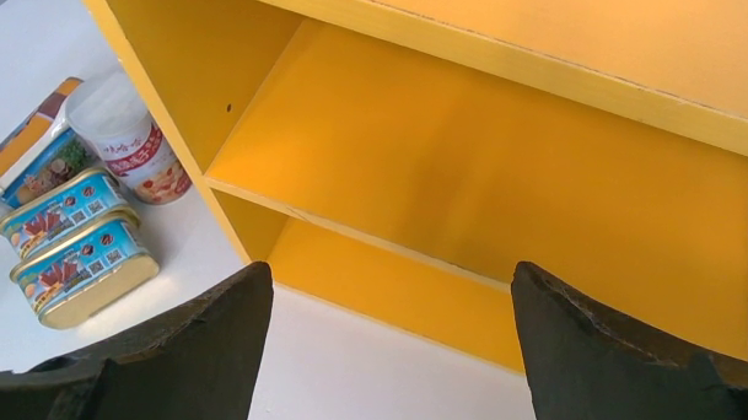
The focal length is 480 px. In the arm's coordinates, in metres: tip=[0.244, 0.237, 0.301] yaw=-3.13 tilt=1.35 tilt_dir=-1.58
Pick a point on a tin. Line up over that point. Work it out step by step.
Tin: at (102, 262)
Spot straight below the gripper: (371, 385)
Offset right in the picture ≈ -0.227 m
Offset up in the picture ≈ 0.091 m
Picture right, in the arm's axes = (cos(yaw), sin(yaw)) = (cos(-3.13), sin(-3.13)) = (-1.000, -0.012)
Picture up, in the arm's axes = (-sin(yaw), cos(yaw)) = (0.012, -1.000)
Move = offset right × picture right + offset up × picture up = -0.227 × (-1.000, -0.012) + 0.091 × (0.012, -1.000) = (0.228, -0.088) m
Target = tip + move = (0.244, 0.237) + (0.228, -0.088) = (0.472, 0.149) m
Distance to move = √(0.228² + (-0.088)²) = 0.244 m
Lined up before the move (within 0.02 m)? 0.244 ≥ 0.02, so no
